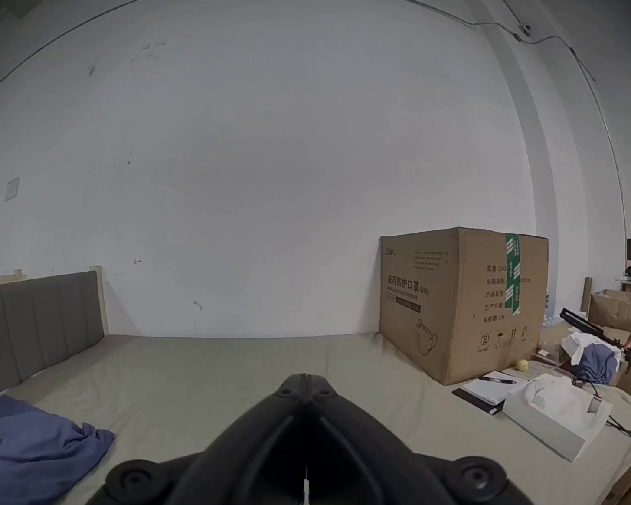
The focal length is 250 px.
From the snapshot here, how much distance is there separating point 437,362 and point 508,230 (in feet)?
4.275

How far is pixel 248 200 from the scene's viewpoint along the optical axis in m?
1.136

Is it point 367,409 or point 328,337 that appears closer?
point 367,409

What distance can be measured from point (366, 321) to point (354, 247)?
0.387 metres

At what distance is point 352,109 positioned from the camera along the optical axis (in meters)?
1.214

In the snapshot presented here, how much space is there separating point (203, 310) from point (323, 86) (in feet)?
4.432

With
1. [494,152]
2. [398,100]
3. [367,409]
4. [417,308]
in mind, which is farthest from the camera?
[494,152]

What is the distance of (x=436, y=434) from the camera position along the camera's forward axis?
0.415 m

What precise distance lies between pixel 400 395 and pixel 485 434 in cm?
27.4

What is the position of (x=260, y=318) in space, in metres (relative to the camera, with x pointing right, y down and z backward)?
(-0.265, 0.317, -1.139)

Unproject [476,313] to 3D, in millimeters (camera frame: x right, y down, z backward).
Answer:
(503, 176, -647)

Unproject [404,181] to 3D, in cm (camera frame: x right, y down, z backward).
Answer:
(48.1, -38.6, -125.8)

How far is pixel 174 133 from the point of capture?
1066 mm

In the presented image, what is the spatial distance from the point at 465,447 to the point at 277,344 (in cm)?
83.9

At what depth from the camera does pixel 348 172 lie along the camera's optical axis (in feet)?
3.974

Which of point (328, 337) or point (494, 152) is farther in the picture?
point (494, 152)

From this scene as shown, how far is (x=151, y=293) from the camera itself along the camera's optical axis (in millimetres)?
1052

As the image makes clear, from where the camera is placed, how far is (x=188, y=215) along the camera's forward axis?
1.087 m

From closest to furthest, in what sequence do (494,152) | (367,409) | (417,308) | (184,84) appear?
1. (367,409)
2. (417,308)
3. (184,84)
4. (494,152)

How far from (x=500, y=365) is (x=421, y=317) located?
14.28 inches

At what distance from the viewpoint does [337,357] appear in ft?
2.959

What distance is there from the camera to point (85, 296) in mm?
833
